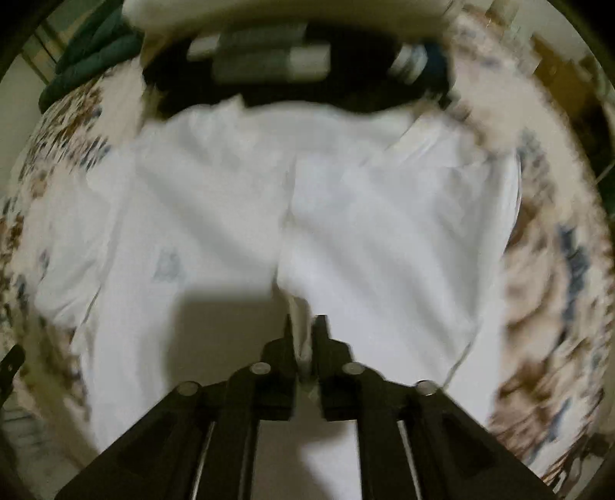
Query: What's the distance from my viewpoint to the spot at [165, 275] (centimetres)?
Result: 14.5 centimetres or so.
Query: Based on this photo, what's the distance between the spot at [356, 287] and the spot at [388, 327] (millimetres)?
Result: They're about 32 millimetres apart.
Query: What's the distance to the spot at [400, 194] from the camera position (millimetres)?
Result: Estimated at 145 millimetres.
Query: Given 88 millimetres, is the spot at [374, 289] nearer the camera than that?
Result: No.
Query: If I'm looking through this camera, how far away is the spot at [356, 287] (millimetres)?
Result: It's about 137 millimetres away.
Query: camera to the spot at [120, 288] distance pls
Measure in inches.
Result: The spot at [120, 288] sits about 5.6 inches away.
